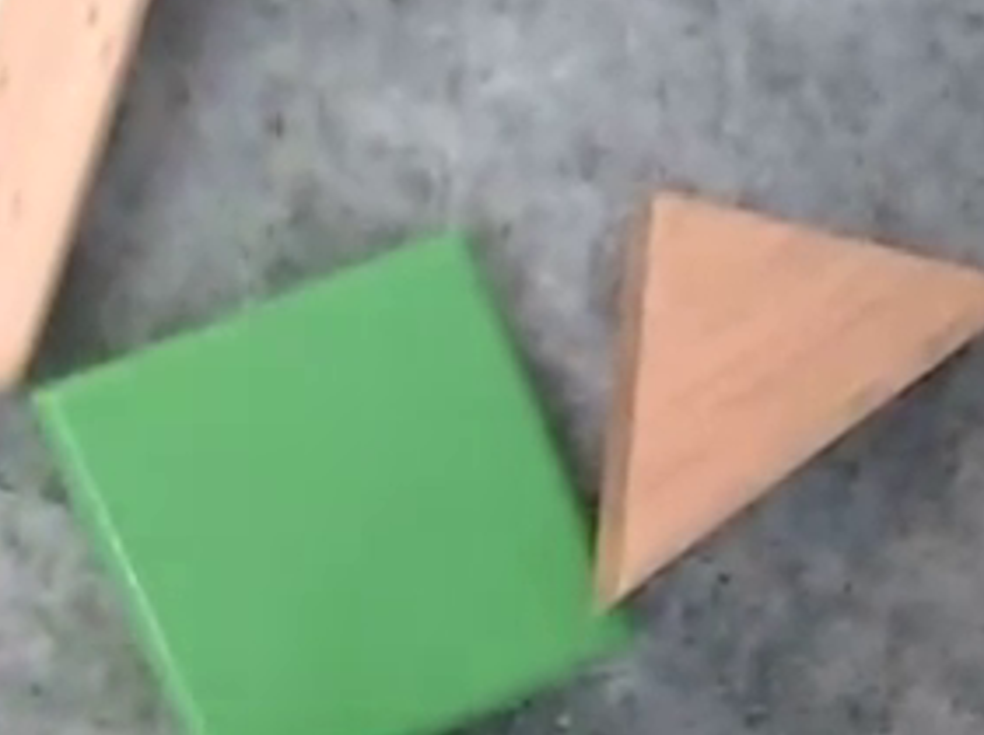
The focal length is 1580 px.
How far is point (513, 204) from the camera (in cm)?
13.1
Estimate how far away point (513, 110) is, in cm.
13.1
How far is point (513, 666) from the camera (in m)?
0.12
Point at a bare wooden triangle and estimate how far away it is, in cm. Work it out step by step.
Position in the image: (754, 362)
Edges: (642, 213), (818, 453)
Apparent size = √((818 − 642)² + (453 − 213)²) = 298 px
Actual size ≈ 2.4 cm
Depth = focal length × actual size / apparent size = 1580 × 2.4 / 298 = 12.7 cm
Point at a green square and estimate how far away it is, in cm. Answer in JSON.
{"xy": [327, 523], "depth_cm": 11.9}
